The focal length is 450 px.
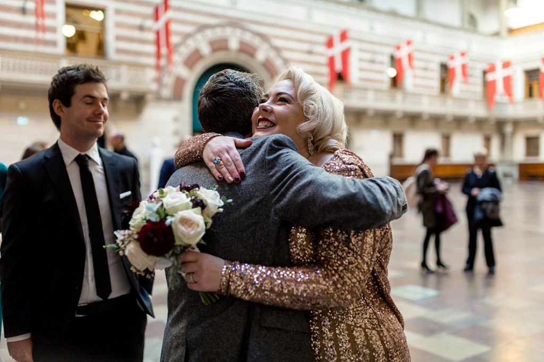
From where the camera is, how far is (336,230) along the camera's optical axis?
4.61ft

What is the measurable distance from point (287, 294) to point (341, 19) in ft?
74.0

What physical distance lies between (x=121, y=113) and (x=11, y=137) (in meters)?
3.73

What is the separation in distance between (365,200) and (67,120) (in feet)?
6.05

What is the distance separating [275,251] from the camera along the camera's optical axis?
1.44 m

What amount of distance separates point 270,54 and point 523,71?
18717 millimetres

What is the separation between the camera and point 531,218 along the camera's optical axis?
12.3 metres

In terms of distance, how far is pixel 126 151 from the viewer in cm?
748

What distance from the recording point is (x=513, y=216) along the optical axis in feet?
41.7

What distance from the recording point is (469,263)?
706 cm

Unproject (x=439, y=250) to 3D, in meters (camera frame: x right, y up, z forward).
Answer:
(2.63, -1.10, 7.15)

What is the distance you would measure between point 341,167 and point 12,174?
5.55ft

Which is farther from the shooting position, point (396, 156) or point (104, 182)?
point (396, 156)

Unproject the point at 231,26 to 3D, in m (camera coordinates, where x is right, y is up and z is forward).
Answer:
(-1.69, 6.43, 18.83)

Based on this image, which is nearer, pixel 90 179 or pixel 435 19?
pixel 90 179

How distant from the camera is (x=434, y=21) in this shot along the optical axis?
25594 mm

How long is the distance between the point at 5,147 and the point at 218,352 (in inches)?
632

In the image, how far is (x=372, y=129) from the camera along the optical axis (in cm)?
2419

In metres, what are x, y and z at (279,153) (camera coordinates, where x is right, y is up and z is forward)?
(0.02, 0.09, 1.43)

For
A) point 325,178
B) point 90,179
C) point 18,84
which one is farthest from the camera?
point 18,84

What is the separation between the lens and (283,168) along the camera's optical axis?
1.39 m

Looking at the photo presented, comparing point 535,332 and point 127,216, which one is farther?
point 535,332

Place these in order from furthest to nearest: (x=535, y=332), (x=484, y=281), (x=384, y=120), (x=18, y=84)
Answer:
(x=384, y=120) → (x=18, y=84) → (x=484, y=281) → (x=535, y=332)
